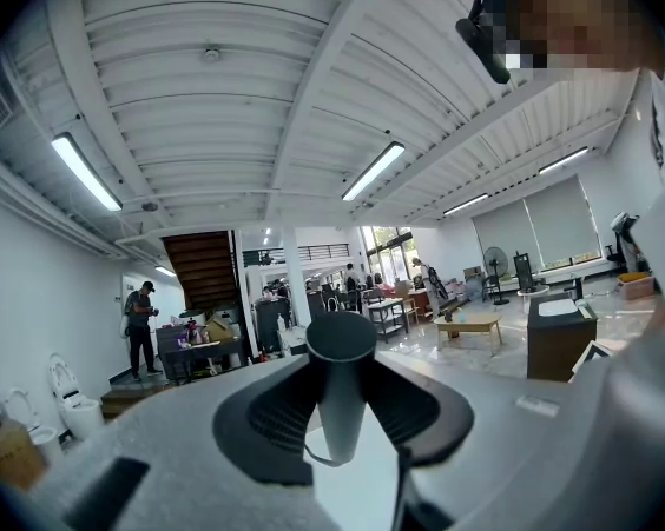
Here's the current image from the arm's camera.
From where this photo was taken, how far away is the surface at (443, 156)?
1.93 m
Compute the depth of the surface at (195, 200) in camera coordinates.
2.18 m
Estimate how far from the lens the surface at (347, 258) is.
5.97 m
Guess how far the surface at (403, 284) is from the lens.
5.33 m
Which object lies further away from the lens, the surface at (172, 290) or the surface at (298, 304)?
The surface at (172, 290)
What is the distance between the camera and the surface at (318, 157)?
2.02 m
